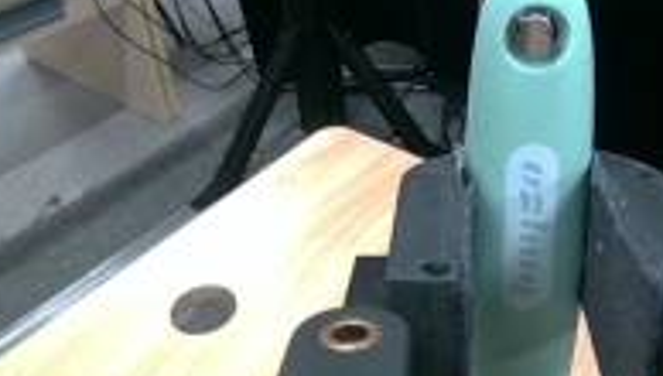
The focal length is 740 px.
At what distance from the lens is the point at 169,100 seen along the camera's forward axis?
72.53 inches

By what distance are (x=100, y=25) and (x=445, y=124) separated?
0.864 meters

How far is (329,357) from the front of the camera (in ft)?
0.224

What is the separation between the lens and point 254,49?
1915 millimetres

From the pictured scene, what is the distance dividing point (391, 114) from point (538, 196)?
1.537 m

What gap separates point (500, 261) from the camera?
112 mm

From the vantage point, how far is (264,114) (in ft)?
5.116

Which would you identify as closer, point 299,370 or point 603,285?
point 299,370

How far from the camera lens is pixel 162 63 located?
177.1cm

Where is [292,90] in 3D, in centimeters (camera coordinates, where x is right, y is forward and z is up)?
(-9.7, 203.6, 26.2)

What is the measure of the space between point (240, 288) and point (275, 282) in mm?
27

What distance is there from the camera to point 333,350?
69 millimetres

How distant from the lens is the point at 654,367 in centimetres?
7.5

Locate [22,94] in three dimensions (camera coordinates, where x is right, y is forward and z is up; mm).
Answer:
(-770, 2023, 240)

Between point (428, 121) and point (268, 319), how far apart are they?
4.803 feet

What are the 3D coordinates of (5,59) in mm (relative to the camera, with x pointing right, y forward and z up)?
(-870, 2169, 350)

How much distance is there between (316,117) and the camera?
174.2 centimetres

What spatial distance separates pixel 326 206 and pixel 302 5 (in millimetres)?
934

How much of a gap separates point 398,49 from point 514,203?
192.6 cm

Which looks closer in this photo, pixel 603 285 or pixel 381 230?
pixel 603 285

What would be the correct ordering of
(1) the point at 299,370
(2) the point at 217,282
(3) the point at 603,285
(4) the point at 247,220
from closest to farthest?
(1) the point at 299,370, (3) the point at 603,285, (2) the point at 217,282, (4) the point at 247,220

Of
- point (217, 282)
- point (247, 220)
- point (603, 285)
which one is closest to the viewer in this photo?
point (603, 285)

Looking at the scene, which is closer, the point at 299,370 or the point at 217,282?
the point at 299,370
